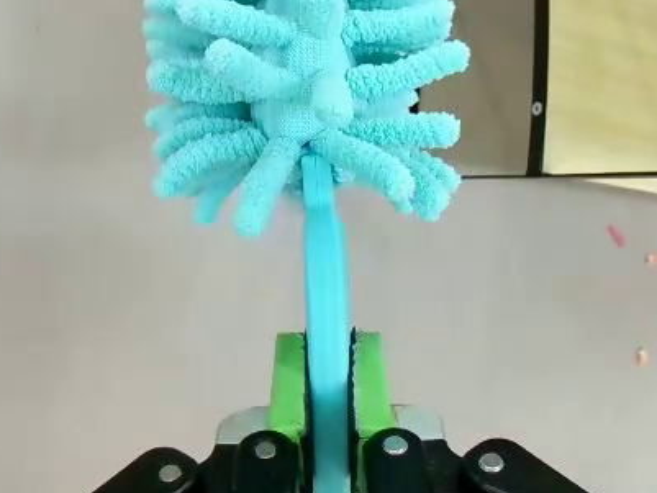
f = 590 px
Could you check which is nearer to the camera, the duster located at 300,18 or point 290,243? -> The duster located at 300,18
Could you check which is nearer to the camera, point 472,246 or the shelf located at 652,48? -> The shelf located at 652,48
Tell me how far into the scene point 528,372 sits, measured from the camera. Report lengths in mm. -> 526 millimeters
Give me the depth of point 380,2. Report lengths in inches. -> 5.6 inches
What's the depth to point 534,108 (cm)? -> 31.1 centimeters
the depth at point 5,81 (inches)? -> 13.6 inches
